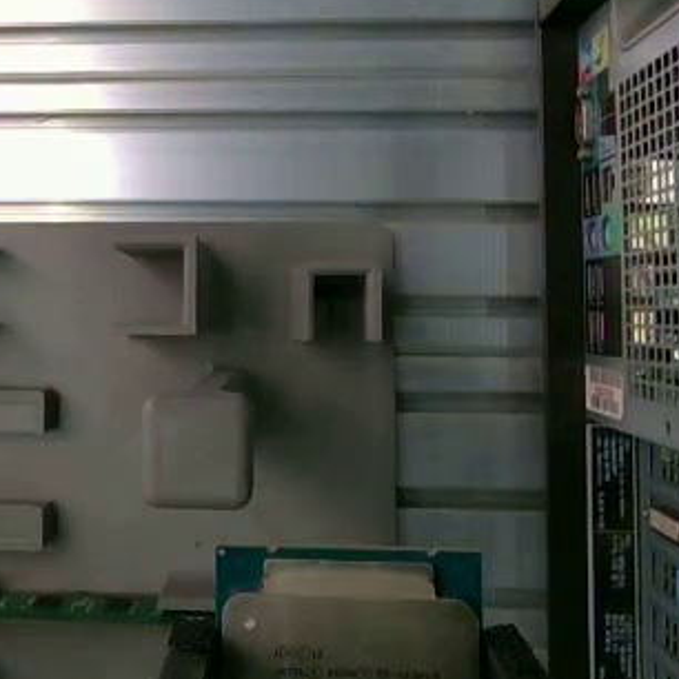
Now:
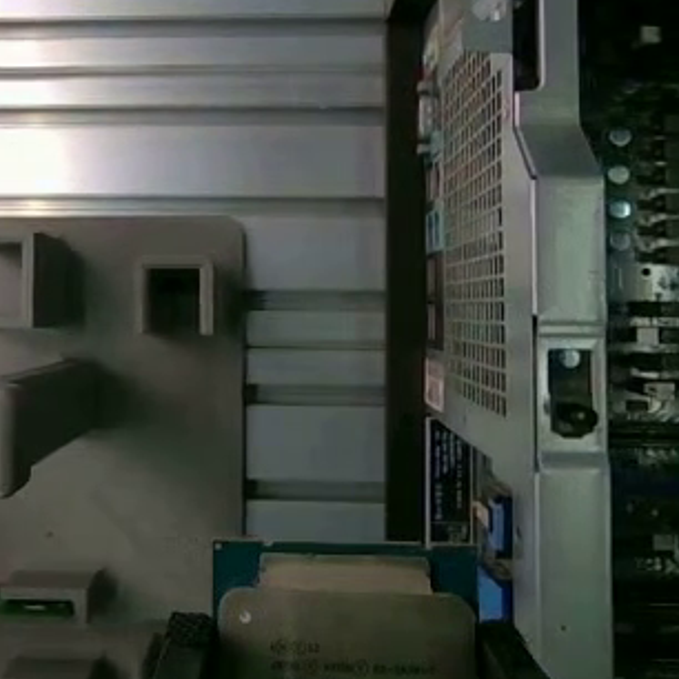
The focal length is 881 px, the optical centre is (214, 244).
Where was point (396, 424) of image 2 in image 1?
[556, 432]
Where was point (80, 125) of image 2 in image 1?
[216, 129]
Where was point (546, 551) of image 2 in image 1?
out of view
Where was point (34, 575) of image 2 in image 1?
[185, 586]
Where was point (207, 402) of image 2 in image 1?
[358, 409]
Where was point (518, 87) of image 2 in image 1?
out of view
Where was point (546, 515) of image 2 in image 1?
out of view
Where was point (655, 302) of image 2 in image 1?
out of view
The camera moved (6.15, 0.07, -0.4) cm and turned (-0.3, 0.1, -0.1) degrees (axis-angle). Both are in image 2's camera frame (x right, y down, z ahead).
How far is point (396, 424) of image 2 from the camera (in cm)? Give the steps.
Match in image 1: (556, 432)
Lens distortion: small
With the camera's turn undone = (556, 432) rotated by (0.3, -0.1, 0.1) degrees = (554, 428)
Shift in x = 554 - 396 = 158 px
Pixels from centre = 554 - 214 = 340 px
Depth = (focal length · move right - pixels from centre · move ahead) / shift = (881 · 6.15 - 340 · (-0.4)) / 158 = (5418.15 - (-136)) / 158 = 5554.15 / 158 = 35.2 cm
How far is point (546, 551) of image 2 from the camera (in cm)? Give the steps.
Match in image 1: out of view, so can't triangulate
Estimated depth ≈ 19.6 cm
